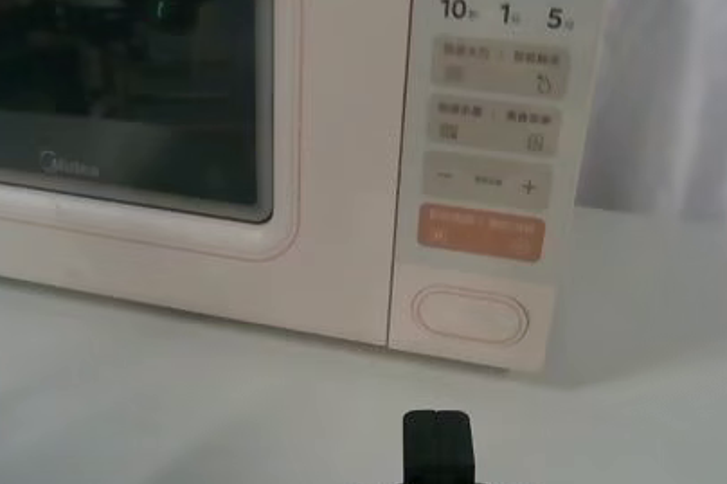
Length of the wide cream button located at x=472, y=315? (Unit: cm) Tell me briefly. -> I make the wide cream button located at x=472, y=315 about 6cm.
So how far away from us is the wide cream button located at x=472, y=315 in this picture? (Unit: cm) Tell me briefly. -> Depth: 35cm.
